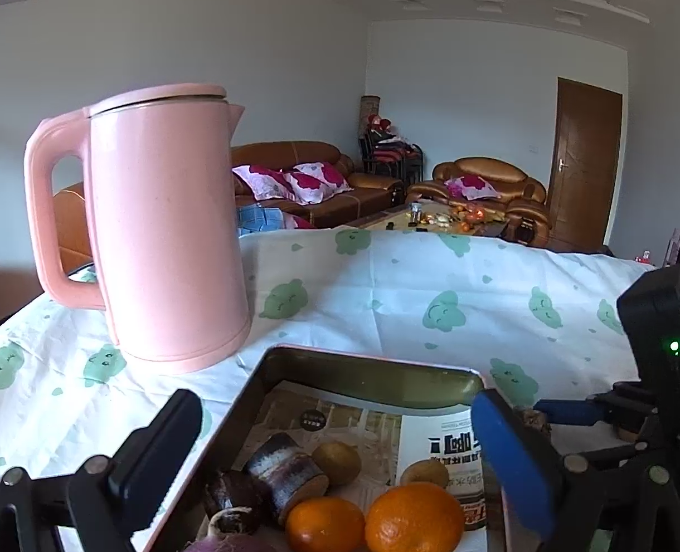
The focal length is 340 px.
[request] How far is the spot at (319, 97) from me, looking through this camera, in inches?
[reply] Approx. 140.4in
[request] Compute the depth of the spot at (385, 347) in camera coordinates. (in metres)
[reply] Approx. 0.305m
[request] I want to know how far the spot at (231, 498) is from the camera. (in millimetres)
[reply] Approx. 125mm
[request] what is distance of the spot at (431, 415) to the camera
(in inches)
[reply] Approx. 8.8in
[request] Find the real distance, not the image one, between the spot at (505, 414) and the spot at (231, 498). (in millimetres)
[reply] Approx. 121mm
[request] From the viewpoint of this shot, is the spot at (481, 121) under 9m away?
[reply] Yes
